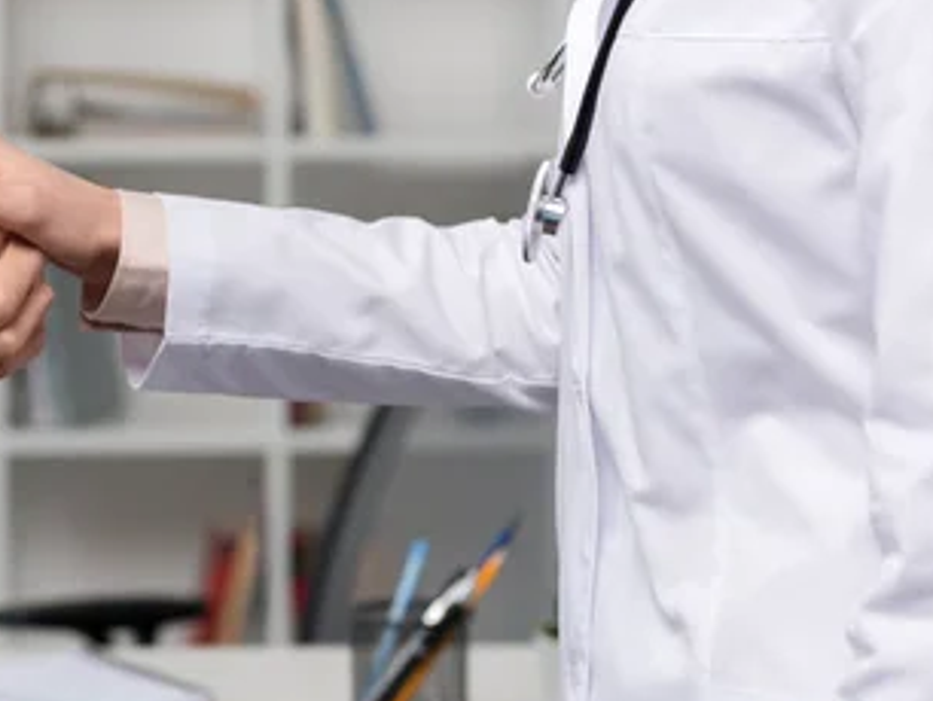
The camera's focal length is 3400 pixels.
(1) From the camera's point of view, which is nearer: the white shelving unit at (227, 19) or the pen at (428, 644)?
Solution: The pen is closer.
